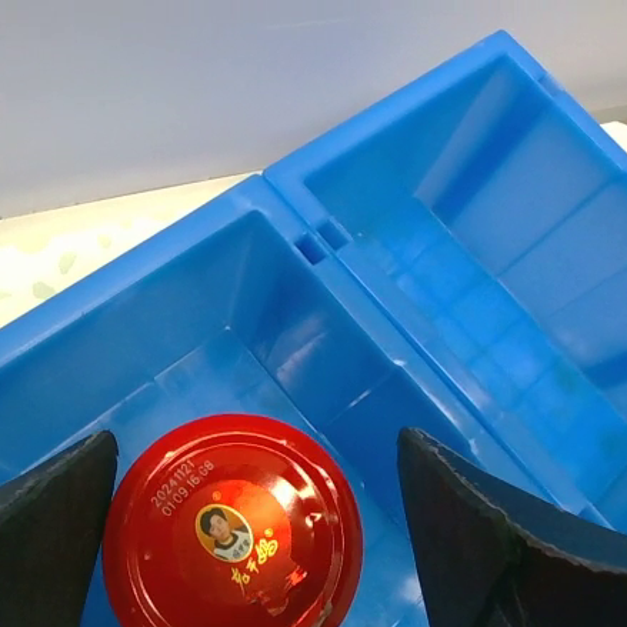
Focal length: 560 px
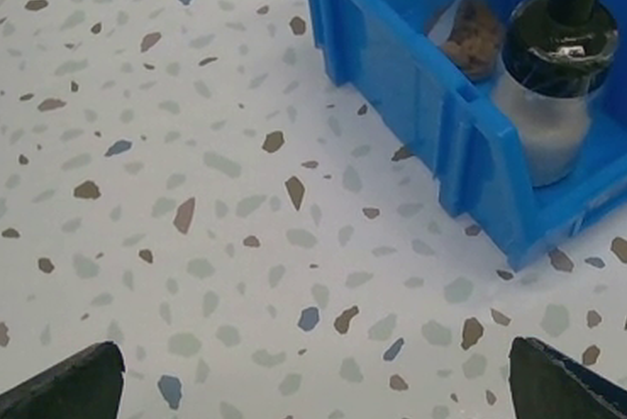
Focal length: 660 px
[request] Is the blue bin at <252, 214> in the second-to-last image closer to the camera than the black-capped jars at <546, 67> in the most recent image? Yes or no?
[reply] yes
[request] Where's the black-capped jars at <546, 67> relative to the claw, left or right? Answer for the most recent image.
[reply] right
